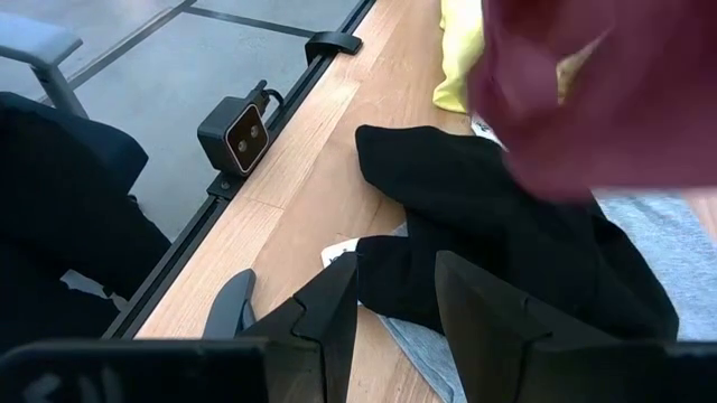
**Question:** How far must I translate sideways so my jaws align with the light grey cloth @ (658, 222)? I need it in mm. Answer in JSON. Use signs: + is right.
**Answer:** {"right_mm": 213}

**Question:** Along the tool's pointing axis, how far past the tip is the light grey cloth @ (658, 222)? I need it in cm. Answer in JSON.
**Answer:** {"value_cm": 15.2}

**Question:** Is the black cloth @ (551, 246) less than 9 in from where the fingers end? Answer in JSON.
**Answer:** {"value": true}

